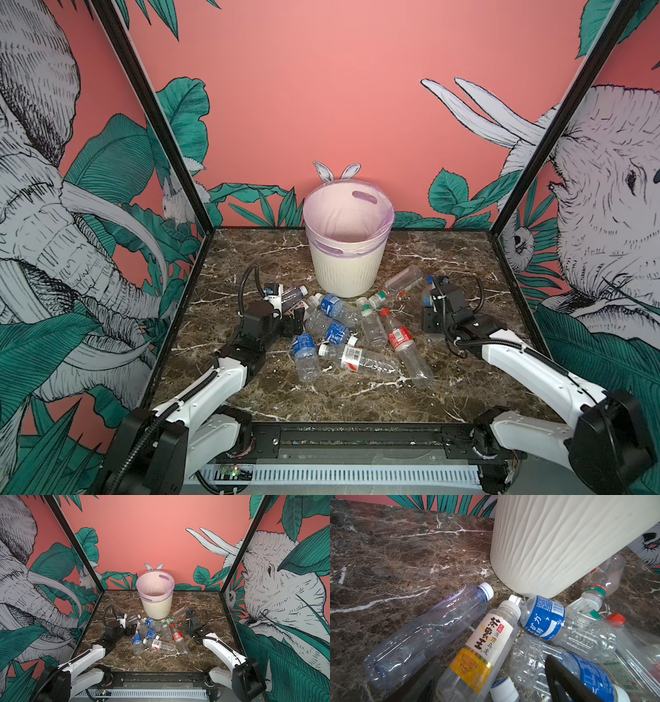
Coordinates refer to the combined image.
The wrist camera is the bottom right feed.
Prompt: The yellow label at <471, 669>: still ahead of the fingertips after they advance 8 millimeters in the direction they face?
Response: yes

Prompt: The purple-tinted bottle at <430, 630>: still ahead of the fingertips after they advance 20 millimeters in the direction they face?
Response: yes

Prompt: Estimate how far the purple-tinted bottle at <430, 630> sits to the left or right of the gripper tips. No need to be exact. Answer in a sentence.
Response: Centering the tool tip on the purple-tinted bottle at <430, 630> calls for a sideways translation of 3 inches to the left.

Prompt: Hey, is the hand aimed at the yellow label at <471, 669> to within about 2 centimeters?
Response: no

